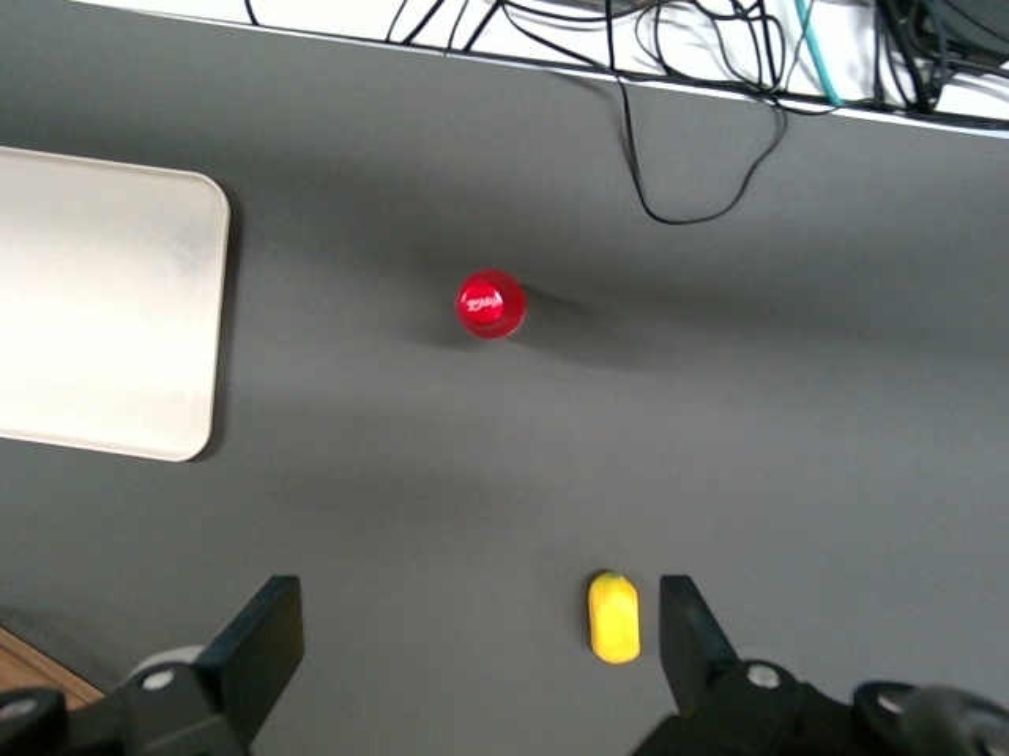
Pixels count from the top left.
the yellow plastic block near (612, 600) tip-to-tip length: 3 in.
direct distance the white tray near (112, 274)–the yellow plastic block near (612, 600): 22 in.
